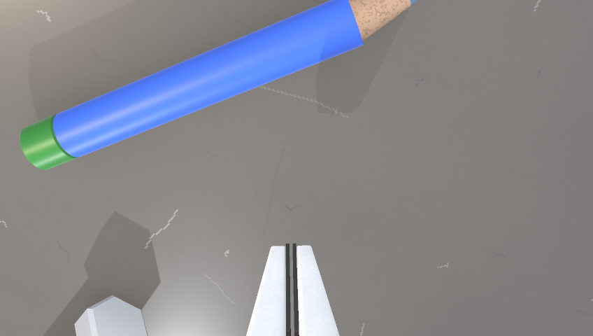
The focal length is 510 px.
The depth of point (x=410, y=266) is twenty-one centimetres.
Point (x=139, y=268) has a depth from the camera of twenty-one centimetres.
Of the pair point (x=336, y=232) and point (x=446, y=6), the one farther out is point (x=336, y=232).
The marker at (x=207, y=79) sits sixteen centimetres from the camera.
